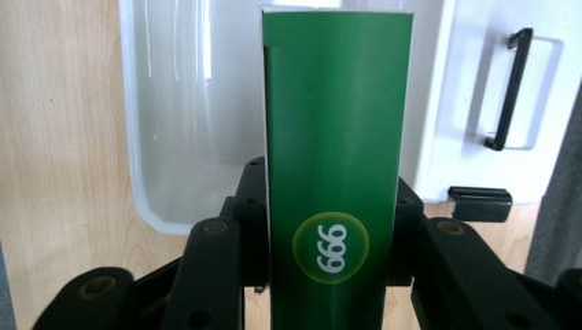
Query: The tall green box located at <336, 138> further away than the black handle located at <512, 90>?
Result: no
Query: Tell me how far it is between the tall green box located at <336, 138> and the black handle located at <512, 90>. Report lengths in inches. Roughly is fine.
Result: 11 in
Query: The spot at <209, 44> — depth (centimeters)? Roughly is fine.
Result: 27 cm
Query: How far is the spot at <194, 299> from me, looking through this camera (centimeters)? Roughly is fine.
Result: 5 cm
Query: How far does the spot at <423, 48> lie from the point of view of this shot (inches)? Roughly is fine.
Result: 11 in
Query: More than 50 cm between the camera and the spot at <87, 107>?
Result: no
